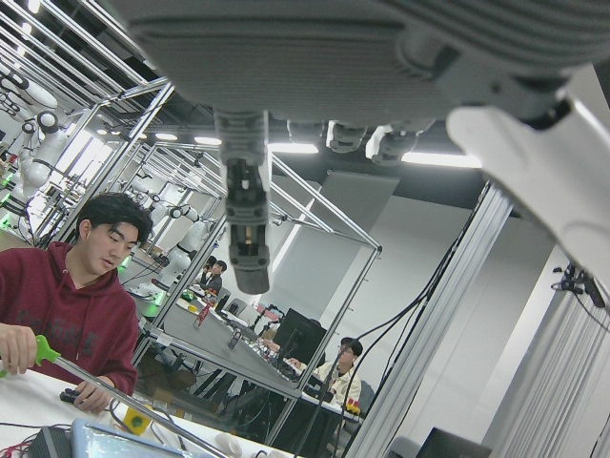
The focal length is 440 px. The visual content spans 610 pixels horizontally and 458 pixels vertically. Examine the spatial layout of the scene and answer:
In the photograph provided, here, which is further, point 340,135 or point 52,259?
point 52,259

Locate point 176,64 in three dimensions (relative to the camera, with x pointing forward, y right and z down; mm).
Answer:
(94, -28, -35)

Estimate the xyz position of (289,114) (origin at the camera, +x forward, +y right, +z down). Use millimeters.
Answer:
(105, -4, -27)

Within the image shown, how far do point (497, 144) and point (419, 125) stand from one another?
0.245ft

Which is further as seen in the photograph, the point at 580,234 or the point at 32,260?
the point at 32,260

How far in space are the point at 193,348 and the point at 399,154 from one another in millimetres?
2483

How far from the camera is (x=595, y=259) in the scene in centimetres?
9.6

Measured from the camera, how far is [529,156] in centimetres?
8.8

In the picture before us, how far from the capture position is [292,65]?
9.0 centimetres

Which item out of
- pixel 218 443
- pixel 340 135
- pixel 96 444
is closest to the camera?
pixel 340 135

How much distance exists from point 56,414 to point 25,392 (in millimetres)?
94

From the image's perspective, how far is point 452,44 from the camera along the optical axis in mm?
72

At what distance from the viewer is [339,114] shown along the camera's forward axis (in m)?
0.104

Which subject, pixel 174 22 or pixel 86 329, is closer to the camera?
pixel 174 22

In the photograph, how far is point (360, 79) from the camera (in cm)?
9.2

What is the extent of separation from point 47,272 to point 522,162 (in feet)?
5.126

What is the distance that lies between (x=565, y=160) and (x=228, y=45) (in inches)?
2.72

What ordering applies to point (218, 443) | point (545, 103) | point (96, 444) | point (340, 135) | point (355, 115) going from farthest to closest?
point (218, 443), point (96, 444), point (340, 135), point (355, 115), point (545, 103)

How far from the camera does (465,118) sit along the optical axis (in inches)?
3.49

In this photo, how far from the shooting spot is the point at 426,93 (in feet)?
0.310

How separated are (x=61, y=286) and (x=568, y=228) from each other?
61.14 inches

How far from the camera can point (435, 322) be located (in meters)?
0.883

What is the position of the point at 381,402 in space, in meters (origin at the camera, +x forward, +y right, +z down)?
(0.848, 0.145, 0.337)
